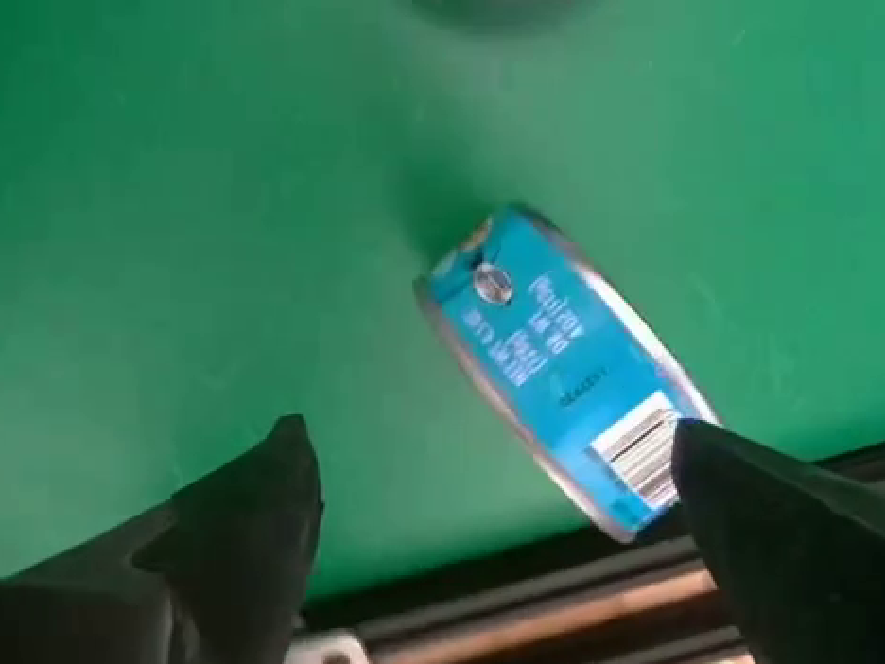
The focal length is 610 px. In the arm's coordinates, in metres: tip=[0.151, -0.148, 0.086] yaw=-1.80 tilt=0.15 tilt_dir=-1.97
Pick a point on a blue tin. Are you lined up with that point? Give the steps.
Blue tin: at (564, 371)
Where the gripper would land: (488, 398)
Offset right in the image ≈ 0.015 m
Offset up in the image ≈ 0.008 m
Image right, in the arm's axes = (cos(yaw), sin(yaw)) = (cos(-1.80), sin(-1.80)) = (-0.227, -0.974)
Image up, in the arm's axes = (-sin(yaw), cos(yaw)) = (0.974, -0.227)
Move = offset right × image right + offset up × image up = 0.015 × (-0.227, -0.974) + 0.008 × (0.974, -0.227) = (0.004, -0.016) m
New position = tip + move = (0.151, -0.148) + (0.004, -0.016) = (0.155, -0.164) m
Length of the move = √(0.004² + (-0.016)²) = 0.016 m
Lined up (within 0.02 m)? 0.016 < 0.02, so yes
